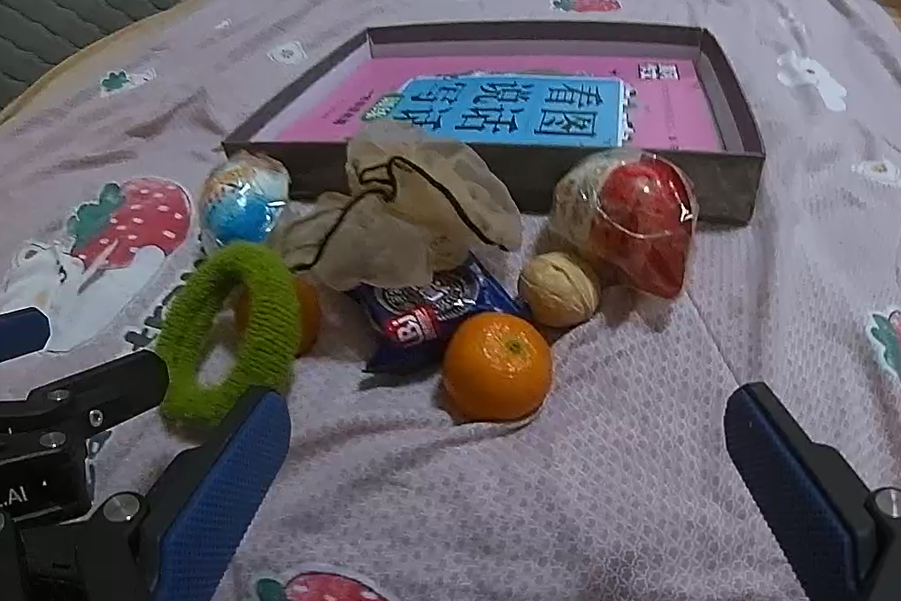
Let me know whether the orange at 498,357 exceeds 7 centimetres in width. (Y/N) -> N
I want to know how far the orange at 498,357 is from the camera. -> It's 18.5 centimetres away.
